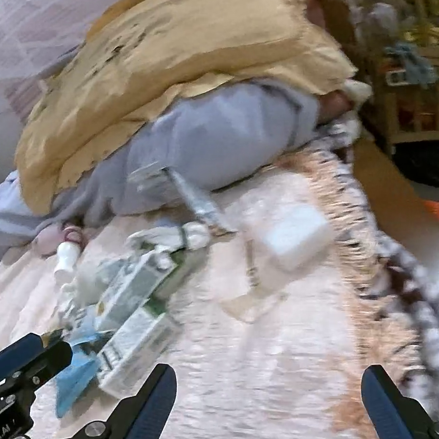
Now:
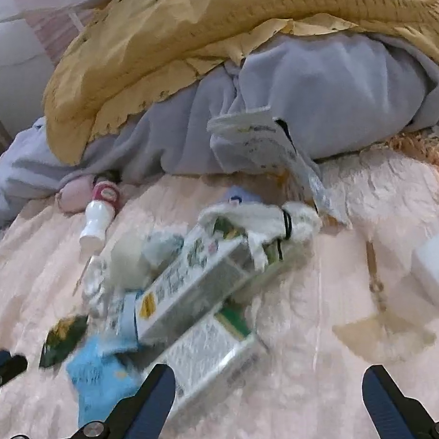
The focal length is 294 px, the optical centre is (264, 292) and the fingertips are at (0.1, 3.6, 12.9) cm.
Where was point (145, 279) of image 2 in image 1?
[101, 294]
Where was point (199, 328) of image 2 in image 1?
[132, 317]
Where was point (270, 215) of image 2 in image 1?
[172, 233]
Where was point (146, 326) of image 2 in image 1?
[99, 321]
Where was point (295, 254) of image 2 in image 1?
[198, 259]
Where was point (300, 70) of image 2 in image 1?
[190, 125]
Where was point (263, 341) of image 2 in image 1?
[175, 320]
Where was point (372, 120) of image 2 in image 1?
[252, 150]
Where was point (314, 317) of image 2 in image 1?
[209, 298]
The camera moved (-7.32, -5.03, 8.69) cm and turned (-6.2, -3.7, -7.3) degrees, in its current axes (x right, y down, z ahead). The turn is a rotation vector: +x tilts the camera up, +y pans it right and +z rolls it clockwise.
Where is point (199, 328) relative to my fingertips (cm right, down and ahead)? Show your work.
Same point in image 1: (132, 317)
Lens distortion: large, but it mostly cancels out here
Without the rotation = (132, 317) rotated by (6.2, 3.7, 7.3) degrees = (154, 270)
Parallax in y = 270 - 328 = -58 px
Pixels from centre = 270 - 292 = -22 px
Depth = (focal length · move down - pixels from centre · move ahead) / parallax = (294 · (-5.03) - (-22) · 8.69) / (-58) = (-1478.82 - (-191.18)) / (-58) = -1287.64 / (-58) = 22.2 cm
Right of the camera = (x - centre x) · depth / focal length = (199 - 264) · 22.2 / 294 = -4.9 cm
Down from the camera = (y - centre y) · depth / focal length = (328 - 292) · 22.2 / 294 = 2.7 cm
Offset = (right, down, depth) - fingertips = (-4.9, 2.7, 22.2) - (0.1, 3.6, 12.9) = (-5.0, -0.9, 9.3) cm
Between the fingers? no
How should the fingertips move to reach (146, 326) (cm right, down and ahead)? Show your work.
Same point in image 1: (99, 321)
Lens distortion: large, but it mostly cancels out here
Without the rotation = (99, 321) rotated by (6.2, 3.7, 7.3) degrees = (123, 269)
Parallax in y = 269 - 326 = -57 px
Pixels from centre = 269 - 292 = -23 px
Depth = (focal length · move down - pixels from centre · move ahead) / parallax = (294 · (-5.03) - (-23) · 8.69) / (-57) = (-1478.82 - (-199.87)) / (-57) = -1278.95 / (-57) = 22.4 cm
Right of the camera ≈ -9.5 cm
Down from the camera ≈ 2.8 cm
Offset = (right, down, depth) - fingertips = (-9.5, 2.8, 22.4) - (0.1, 3.6, 12.9) = (-9.6, -0.8, 9.5) cm
Between the fingers? no
